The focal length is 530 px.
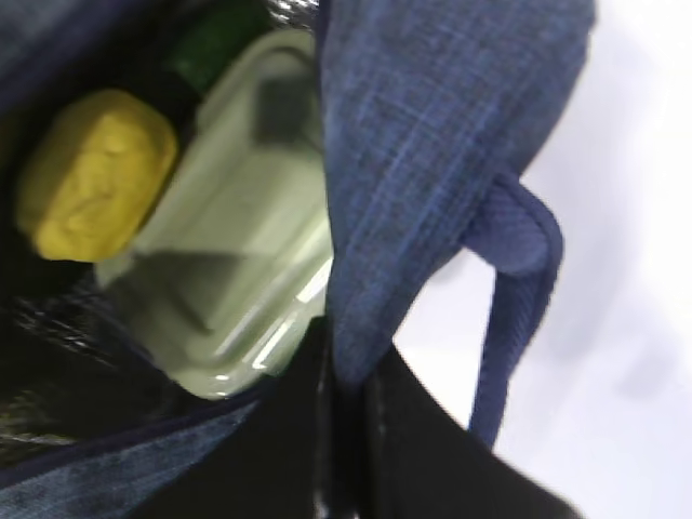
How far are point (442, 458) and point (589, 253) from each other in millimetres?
287

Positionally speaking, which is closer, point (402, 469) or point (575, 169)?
point (402, 469)

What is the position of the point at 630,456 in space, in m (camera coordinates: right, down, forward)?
(0.161, 0.124, 0.305)

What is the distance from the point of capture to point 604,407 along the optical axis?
0.309 m

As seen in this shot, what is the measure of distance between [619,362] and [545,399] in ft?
0.158

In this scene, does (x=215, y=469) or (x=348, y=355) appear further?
(x=348, y=355)

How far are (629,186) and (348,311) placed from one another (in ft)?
0.936

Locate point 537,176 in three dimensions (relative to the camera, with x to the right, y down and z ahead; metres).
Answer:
(0.116, -0.039, 0.327)

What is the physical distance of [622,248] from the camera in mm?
321

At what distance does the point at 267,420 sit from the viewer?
3.06 inches

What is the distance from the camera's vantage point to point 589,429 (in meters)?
0.307

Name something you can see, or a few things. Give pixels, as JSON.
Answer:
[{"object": "yellow lemon", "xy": [96, 174]}, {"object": "handle", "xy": [520, 281]}, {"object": "cucumber", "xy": [210, 49]}]

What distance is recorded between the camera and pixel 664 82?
334 mm

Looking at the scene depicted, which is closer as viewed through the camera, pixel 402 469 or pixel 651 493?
pixel 402 469

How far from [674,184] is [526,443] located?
0.179 meters

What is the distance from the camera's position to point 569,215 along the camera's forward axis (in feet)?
1.062

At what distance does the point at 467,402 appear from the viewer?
12.21 inches

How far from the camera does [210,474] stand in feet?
0.211
